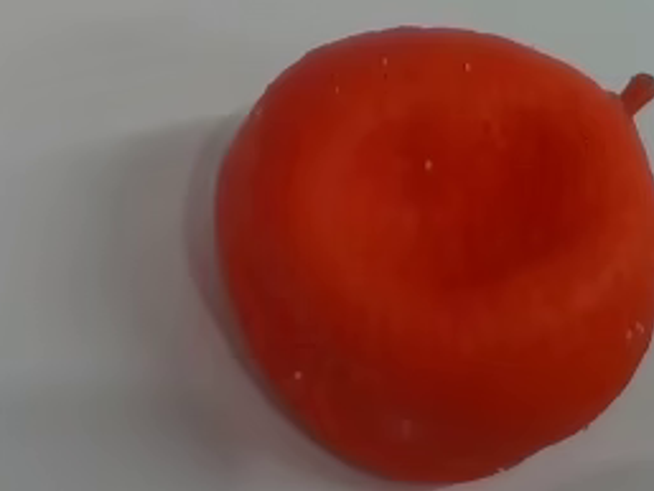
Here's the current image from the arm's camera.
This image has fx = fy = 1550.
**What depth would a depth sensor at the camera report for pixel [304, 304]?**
25.7 centimetres.

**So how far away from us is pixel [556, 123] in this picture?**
27.0 centimetres.

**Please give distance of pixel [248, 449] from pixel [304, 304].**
4.0 centimetres.

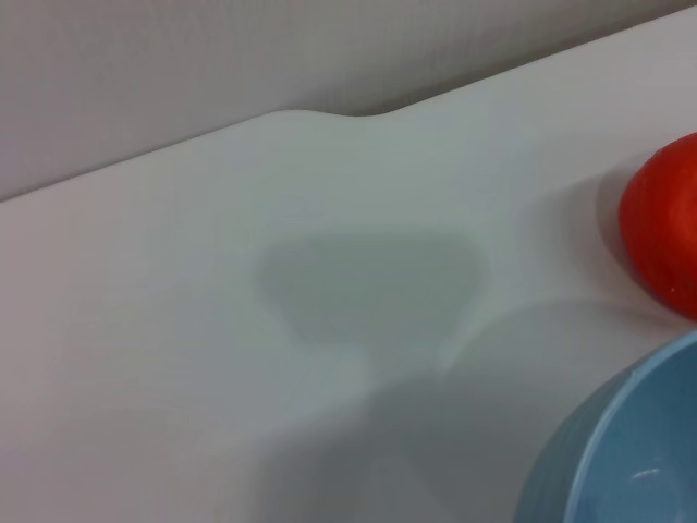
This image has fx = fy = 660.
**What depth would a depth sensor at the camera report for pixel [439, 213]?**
32.3 centimetres.

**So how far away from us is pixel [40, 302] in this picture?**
31.4 centimetres.

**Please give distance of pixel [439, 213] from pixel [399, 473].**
12.4 centimetres.

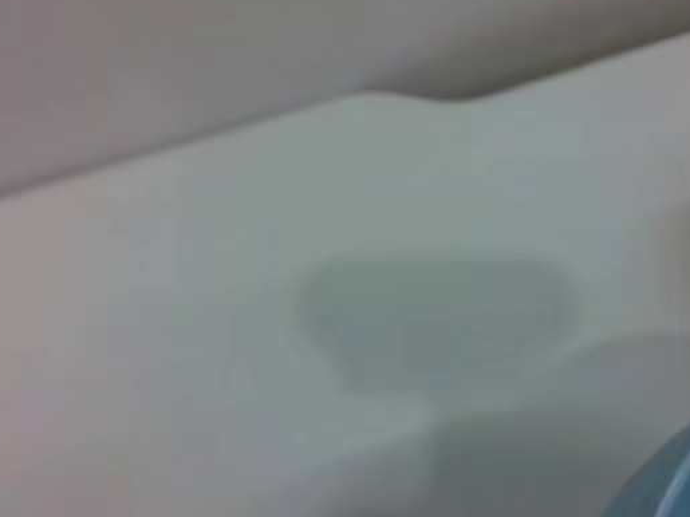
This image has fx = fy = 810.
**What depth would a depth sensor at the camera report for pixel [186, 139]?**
35.8 centimetres.

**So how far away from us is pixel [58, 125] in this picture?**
32.9 centimetres.

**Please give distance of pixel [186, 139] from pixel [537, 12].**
16.0 centimetres.

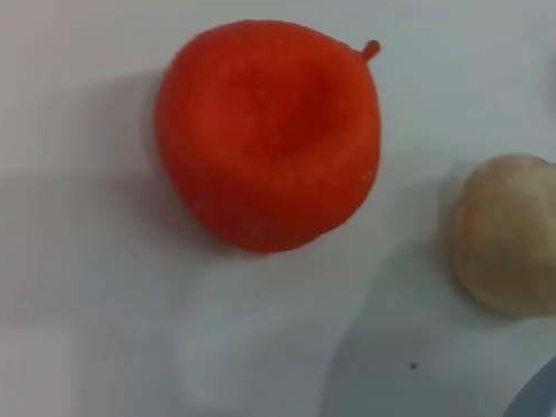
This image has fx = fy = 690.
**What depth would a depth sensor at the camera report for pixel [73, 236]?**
24.2 centimetres.

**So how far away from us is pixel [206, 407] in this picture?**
22.9 centimetres.

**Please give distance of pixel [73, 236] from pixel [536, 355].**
18.3 centimetres.

